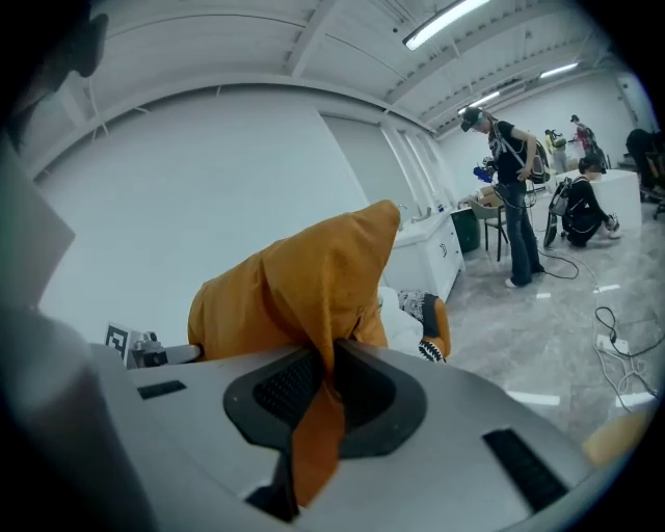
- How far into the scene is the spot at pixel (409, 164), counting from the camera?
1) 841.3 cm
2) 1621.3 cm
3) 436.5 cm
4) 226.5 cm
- 4
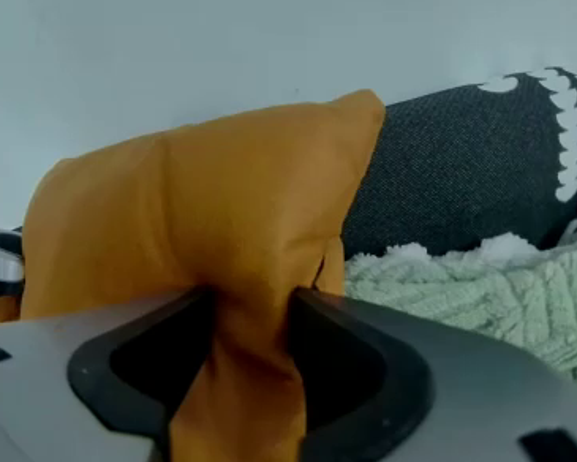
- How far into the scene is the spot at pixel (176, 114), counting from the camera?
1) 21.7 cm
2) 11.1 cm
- 1
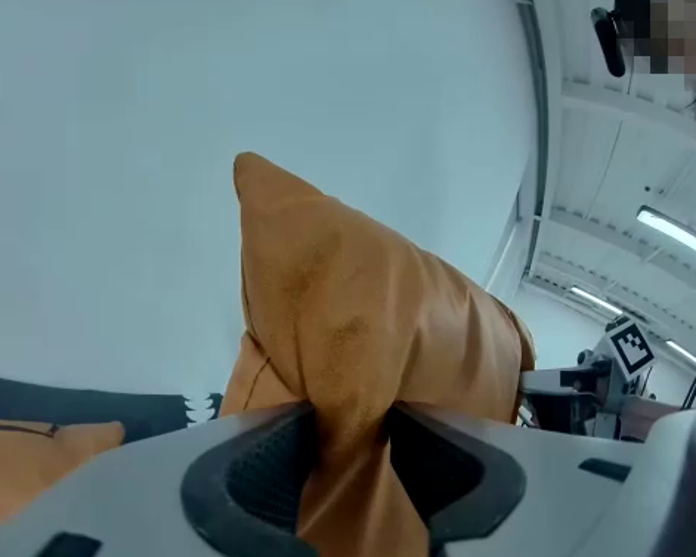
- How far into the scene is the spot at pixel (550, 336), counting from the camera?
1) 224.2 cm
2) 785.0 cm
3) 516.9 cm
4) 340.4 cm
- 4
